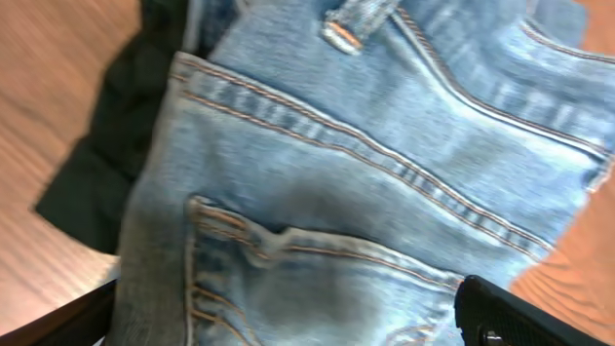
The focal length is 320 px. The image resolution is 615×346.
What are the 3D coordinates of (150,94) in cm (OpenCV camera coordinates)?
(-10.8, -5.4, 21.6)

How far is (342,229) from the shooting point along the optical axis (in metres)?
0.261

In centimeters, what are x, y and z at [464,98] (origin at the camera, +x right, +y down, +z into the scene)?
(14.2, -6.7, 28.5)

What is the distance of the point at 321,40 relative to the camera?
0.243m

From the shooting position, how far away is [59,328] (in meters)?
0.060

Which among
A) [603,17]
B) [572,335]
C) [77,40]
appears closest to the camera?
[572,335]

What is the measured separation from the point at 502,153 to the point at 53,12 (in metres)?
0.385

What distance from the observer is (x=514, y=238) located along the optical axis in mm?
315

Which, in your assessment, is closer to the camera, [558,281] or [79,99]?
[79,99]

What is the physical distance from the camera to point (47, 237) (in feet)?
0.754

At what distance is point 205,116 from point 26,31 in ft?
0.446

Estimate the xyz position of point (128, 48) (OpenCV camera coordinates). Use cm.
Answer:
(-12.8, -8.9, 22.6)

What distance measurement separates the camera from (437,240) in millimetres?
287

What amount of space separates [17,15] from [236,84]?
0.507 feet

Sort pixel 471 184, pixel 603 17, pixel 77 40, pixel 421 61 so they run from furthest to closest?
pixel 603 17, pixel 471 184, pixel 421 61, pixel 77 40

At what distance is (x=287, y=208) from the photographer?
247 mm

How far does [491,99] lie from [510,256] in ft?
0.519

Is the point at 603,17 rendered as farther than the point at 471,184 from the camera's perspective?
Yes

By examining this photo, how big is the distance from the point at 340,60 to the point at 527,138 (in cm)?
20.4

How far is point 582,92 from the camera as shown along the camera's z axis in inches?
12.20

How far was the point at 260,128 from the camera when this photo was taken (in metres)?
0.233
